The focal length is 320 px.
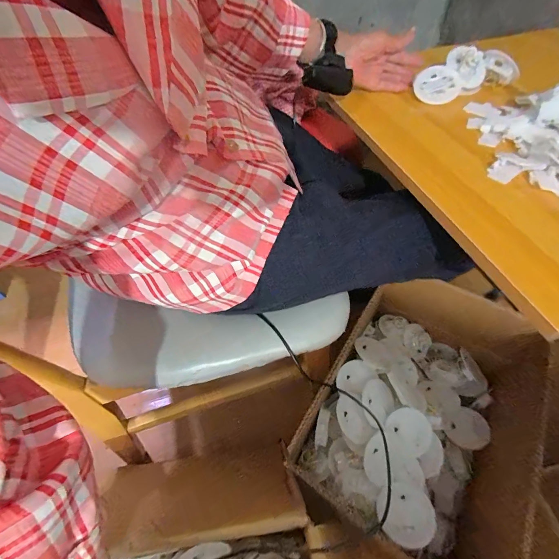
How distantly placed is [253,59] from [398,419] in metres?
0.524

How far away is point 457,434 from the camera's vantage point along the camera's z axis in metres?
0.503

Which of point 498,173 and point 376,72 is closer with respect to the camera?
point 498,173

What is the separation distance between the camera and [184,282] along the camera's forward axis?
1.105 feet

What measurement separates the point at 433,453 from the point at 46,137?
53.3 cm

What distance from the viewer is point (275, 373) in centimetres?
61.2

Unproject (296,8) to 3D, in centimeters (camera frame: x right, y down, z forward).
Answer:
(2.1, -33.8, 39.6)

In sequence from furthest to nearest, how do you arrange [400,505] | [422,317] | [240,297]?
[422,317]
[400,505]
[240,297]

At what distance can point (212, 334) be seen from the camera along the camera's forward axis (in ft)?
1.326

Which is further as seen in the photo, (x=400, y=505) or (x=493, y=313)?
(x=493, y=313)

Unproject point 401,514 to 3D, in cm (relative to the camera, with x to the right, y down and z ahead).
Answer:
(15.3, 29.4, 39.7)

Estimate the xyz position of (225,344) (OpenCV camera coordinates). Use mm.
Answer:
(-67, 82, 399)

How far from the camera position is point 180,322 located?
1.340 feet

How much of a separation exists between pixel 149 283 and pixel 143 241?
0.070 meters

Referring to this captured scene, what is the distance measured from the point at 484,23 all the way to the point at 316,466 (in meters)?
1.137

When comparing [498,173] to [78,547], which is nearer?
[78,547]

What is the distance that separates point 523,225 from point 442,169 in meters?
0.116

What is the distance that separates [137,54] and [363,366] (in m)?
0.460

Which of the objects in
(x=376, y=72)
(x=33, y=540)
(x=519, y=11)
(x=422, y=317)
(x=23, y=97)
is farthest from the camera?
(x=519, y=11)

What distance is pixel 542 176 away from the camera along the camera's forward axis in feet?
1.192

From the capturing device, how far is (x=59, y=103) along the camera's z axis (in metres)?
0.136

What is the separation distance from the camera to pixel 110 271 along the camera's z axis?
0.289 metres

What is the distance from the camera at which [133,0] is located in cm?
14.7
